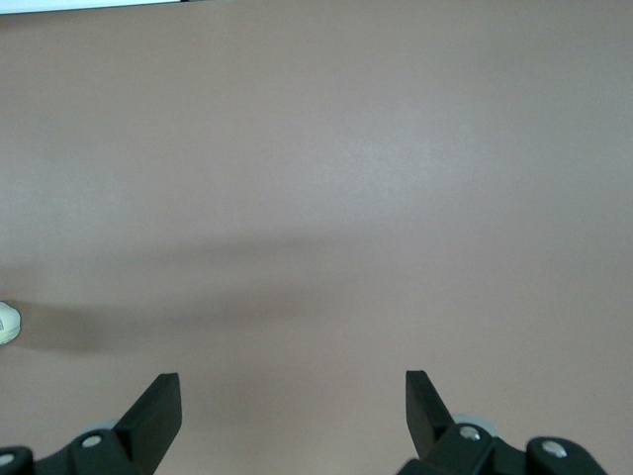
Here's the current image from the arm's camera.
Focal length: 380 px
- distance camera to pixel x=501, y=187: 59 cm
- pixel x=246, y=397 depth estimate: 63 cm
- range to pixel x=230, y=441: 64 cm
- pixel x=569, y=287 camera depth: 61 cm
